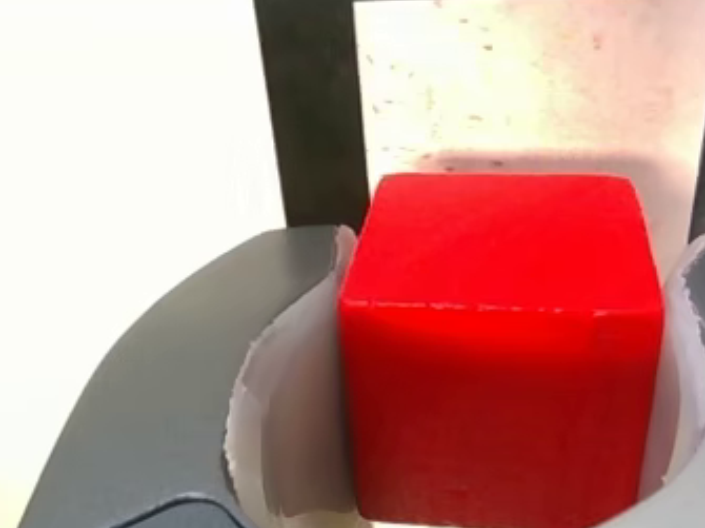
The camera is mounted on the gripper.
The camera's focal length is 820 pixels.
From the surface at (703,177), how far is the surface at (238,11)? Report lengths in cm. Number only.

9.0

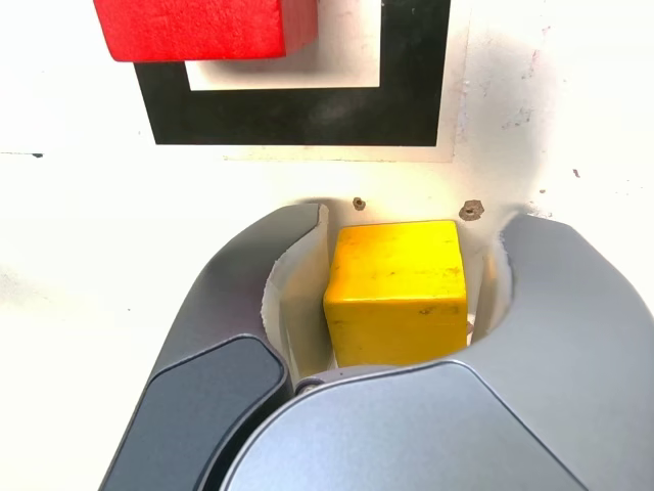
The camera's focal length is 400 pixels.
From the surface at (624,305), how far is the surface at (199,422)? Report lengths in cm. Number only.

7.6

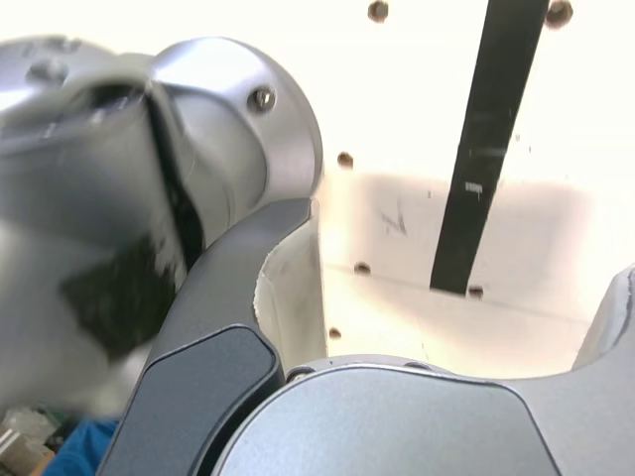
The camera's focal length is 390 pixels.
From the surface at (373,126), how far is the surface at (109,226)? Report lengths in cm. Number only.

12.2

